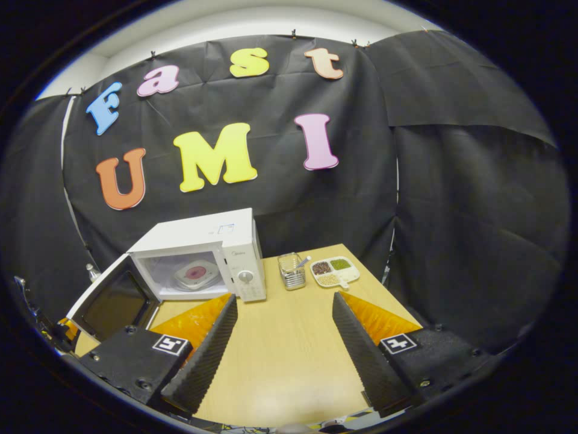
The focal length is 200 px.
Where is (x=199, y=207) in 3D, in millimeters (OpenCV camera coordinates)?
(-426, -53, 849)

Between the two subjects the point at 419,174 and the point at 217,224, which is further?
the point at 419,174

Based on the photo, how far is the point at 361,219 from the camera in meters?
1.029

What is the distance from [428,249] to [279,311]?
0.852 metres

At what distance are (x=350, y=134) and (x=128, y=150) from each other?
43.49 inches

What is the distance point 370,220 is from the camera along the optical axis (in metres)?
1.044

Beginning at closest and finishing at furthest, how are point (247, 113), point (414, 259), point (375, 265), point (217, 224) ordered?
1. point (217, 224)
2. point (247, 113)
3. point (414, 259)
4. point (375, 265)

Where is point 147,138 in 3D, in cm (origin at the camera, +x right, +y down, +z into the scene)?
(-65.7, -42.5, 64.9)

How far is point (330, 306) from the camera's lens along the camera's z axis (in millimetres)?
515

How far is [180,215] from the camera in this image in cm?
83.4

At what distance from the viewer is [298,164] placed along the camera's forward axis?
2.897 ft

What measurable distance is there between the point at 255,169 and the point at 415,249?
1011 mm

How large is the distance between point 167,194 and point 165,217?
0.403 feet

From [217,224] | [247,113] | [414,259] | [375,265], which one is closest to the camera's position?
[217,224]

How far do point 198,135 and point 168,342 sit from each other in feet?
3.023

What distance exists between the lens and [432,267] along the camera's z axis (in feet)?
2.621

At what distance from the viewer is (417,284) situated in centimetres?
92.8

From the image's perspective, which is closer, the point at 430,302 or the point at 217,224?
the point at 217,224

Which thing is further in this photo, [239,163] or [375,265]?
[375,265]

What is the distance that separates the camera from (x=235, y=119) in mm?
770

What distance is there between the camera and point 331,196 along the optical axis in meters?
0.958

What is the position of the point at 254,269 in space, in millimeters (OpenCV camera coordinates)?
(-96, 165, 513)

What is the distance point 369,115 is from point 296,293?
3.423 feet
